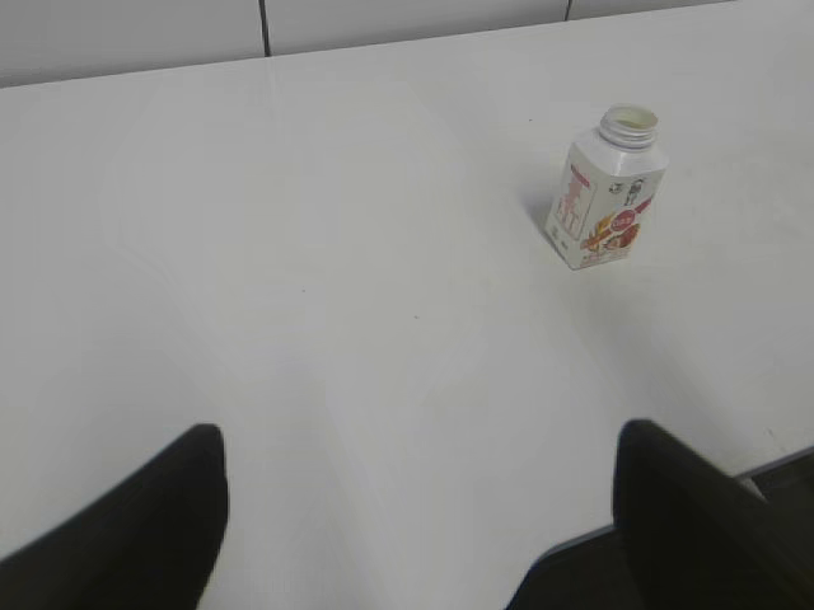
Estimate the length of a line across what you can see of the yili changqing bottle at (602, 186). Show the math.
True size: about 5.6 cm
Endpoints: (563, 170), (650, 205)
Size in the image = sqrt((650 - 563)^2 + (205 - 170)^2) = 94 px
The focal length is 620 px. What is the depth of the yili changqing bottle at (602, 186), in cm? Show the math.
Distance from the camera = focal length * true size / size in the image = 620 * 5.6 / 94 = 36.9 cm
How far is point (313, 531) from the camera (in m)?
0.29
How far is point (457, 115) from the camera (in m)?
0.54
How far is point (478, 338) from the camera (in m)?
0.36
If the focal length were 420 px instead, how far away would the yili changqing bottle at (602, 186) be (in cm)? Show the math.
Distance from the camera = focal length * true size / size in the image = 420 * 5.6 / 94 = 25.0 cm
